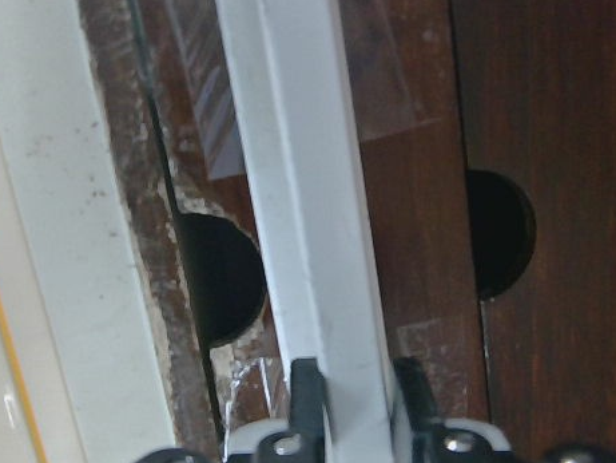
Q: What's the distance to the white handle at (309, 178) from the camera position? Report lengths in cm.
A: Depth: 13.0 cm.
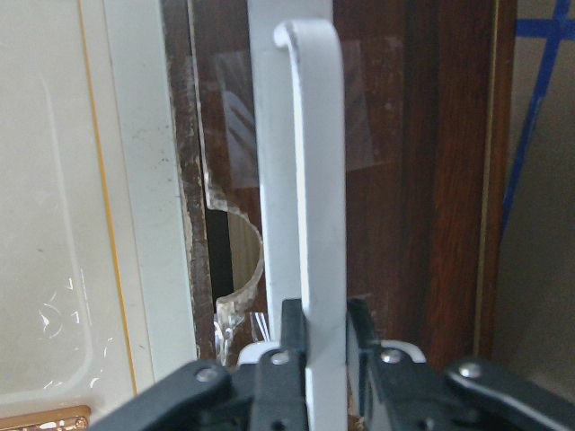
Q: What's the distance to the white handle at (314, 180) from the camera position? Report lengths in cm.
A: Depth: 12.9 cm.
